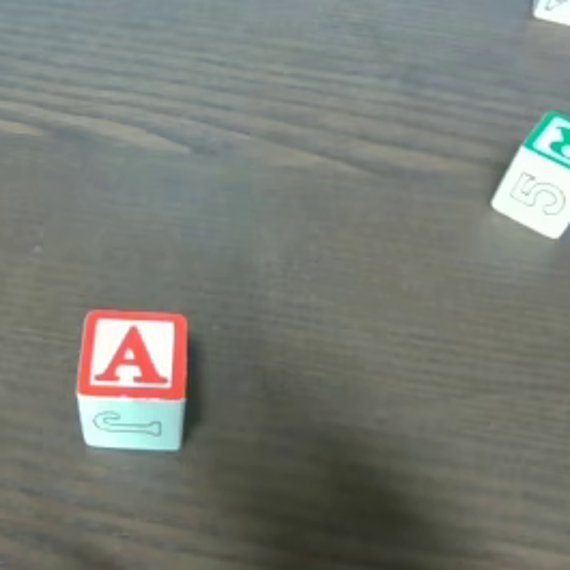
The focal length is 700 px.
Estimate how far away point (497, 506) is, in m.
0.21
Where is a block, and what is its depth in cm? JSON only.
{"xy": [130, 381], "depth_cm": 19.3}
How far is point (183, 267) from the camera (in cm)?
25.7
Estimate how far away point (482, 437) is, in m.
0.22
